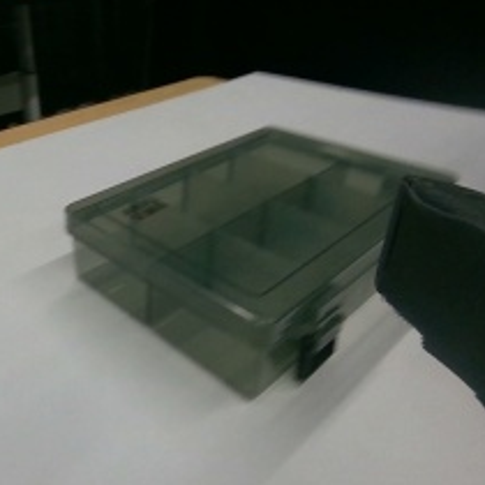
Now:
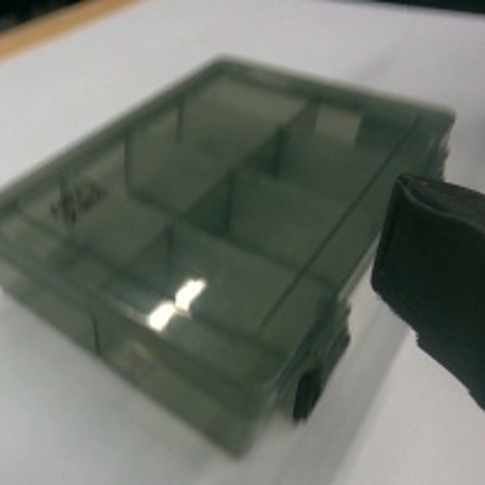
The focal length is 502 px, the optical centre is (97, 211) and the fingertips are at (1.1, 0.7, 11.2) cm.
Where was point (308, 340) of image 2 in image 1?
[306, 300]
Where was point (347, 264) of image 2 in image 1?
[344, 261]
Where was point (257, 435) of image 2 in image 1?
[266, 383]
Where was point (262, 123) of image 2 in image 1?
[296, 173]
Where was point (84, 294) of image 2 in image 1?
[143, 264]
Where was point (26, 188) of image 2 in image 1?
[107, 198]
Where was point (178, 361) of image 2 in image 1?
[208, 309]
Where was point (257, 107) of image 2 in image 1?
[294, 163]
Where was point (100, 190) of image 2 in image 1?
[161, 204]
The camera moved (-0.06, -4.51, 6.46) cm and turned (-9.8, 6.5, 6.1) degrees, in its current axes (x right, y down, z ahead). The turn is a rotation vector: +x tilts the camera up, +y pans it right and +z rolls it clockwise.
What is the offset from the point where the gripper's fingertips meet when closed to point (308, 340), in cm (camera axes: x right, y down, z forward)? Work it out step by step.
Same point in image 1: (306, 300)
Lens distortion: small
Corrected for the turn = (306, 300) rotated by (9.8, -6.5, -6.1) degrees = (243, 193)
Disparity in y = 193 − 340 = -147 px
Pixels from centre = 193 − 211 = -18 px
Depth = (focal length × move down − pixels from centre × move ahead) ÷ disparity = (502 × (-4.51) − (-18) × 6.46) ÷ (-147) = (-2264.02 − (-116.28)) ÷ (-147) = -2147.74 ÷ (-147) = 14.6 cm
Right of the camera = (x − centre x) × depth ÷ focal length = (308 − 97) × 14.6 ÷ 502 = 6.1 cm
Down from the camera = (y − centre y) × depth ÷ focal length = (340 − 211) × 14.6 ÷ 502 = 3.8 cm
From the fingertips = (right, down, depth) − fingertips = (6.1, 3.8, 14.6) − (1.1, 0.7, 11.2) = (5.0, 3.1, 3.4) cm
Between the fingers? no
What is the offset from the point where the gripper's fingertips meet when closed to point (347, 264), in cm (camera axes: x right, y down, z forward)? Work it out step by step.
Same point in image 1: (344, 261)
Lens distortion: small
Corrected for the turn = (344, 261) rotated by (9.8, -6.5, -6.1) degrees = (276, 152)
Disparity in y = 152 − 264 = -112 px
Pixels from centre = 152 − 211 = -59 px
Depth = (focal length × move down − pixels from centre × move ahead) ÷ disparity = (502 × (-4.51) − (-59) × 6.46) ÷ (-112) = (-2264.02 − (-381.14)) ÷ (-112) = -1882.88 ÷ (-112) = 16.8 cm
Right of the camera = (x − centre x) × depth ÷ focal length = (347 − 97) × 16.8 ÷ 502 = 8.4 cm
Down from the camera = (y − centre y) × depth ÷ focal length = (264 − 211) × 16.8 ÷ 502 = 1.8 cm
From the fingertips = (right, down, depth) − fingertips = (8.4, 1.8, 16.8) − (1.1, 0.7, 11.2) = (7.3, 1.1, 5.6) cm
Between the fingers? no
